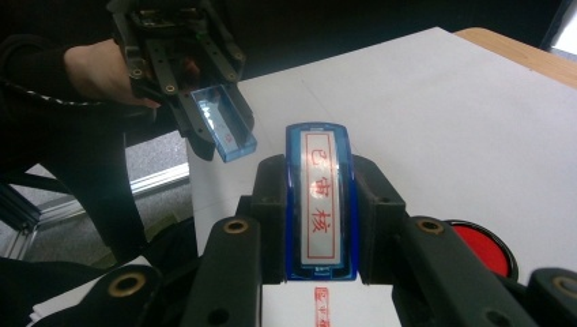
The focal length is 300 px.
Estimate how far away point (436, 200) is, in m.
0.288
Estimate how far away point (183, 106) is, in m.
0.177
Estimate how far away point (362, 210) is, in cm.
8.0
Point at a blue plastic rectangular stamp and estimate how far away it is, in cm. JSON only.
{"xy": [234, 141], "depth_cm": 17.9}
